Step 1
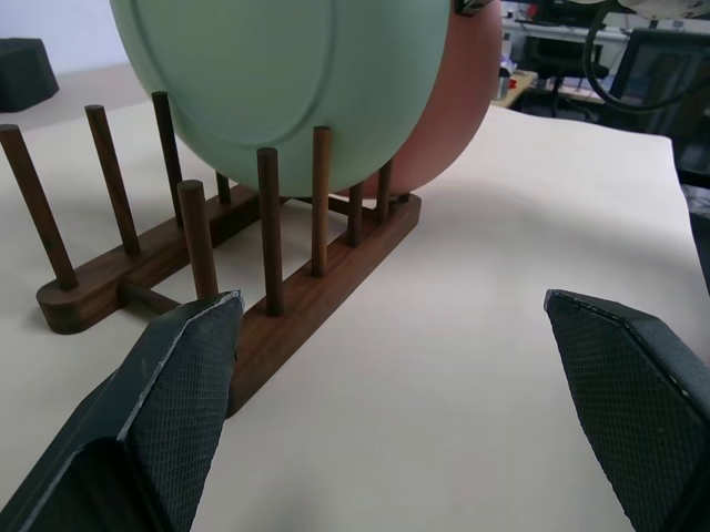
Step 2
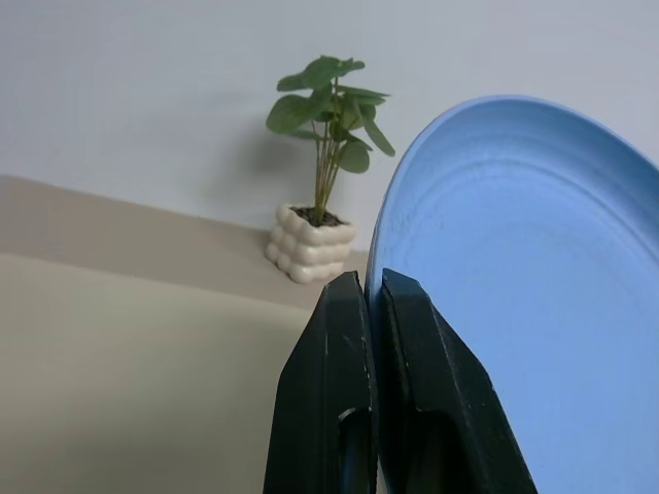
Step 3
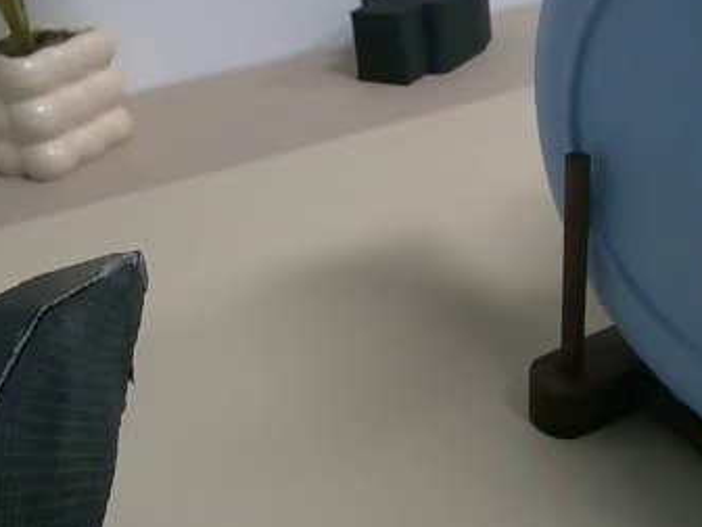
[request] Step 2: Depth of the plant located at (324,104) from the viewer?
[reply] 0.45 m.
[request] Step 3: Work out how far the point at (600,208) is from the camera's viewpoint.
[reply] 0.24 m.
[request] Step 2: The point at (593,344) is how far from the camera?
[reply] 0.15 m.
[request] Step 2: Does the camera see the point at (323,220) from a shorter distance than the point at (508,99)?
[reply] No.
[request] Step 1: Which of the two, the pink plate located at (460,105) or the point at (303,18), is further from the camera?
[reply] The pink plate located at (460,105).
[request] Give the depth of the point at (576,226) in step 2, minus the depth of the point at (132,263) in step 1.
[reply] -0.06 m.
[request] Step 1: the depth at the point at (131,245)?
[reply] 0.23 m.
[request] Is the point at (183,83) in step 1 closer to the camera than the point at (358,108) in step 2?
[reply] Yes.
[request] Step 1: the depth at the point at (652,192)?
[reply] 0.40 m.
